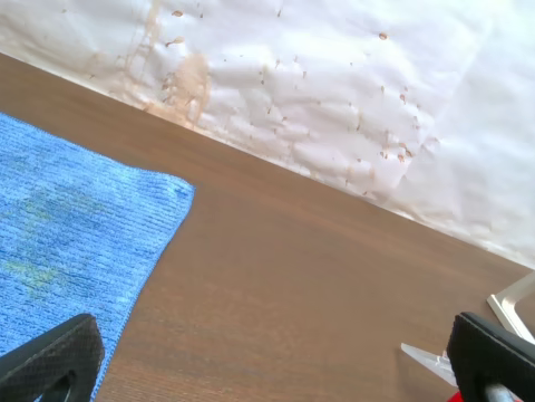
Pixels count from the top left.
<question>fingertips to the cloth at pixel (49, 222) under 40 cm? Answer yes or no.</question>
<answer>yes</answer>
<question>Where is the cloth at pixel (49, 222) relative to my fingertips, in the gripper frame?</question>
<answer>20.1 cm to the left, 8.1 cm down and 18.8 cm forward</answer>
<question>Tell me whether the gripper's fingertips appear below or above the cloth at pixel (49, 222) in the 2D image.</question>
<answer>below</answer>
